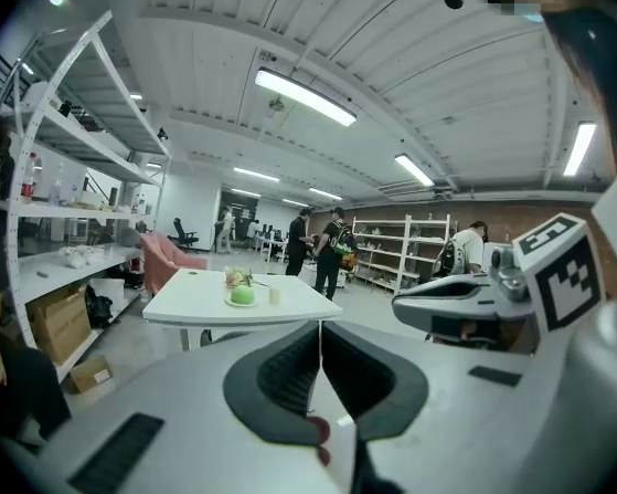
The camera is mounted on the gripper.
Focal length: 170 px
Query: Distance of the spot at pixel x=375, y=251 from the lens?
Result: 4.29m
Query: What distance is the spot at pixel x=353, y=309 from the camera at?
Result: 2.66m
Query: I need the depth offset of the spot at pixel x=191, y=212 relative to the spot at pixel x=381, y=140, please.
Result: 2.33m
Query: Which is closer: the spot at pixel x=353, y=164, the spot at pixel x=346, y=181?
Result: The spot at pixel x=353, y=164
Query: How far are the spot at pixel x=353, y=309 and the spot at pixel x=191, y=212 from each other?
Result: 5.35m
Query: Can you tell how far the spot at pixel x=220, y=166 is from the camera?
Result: 4.20m
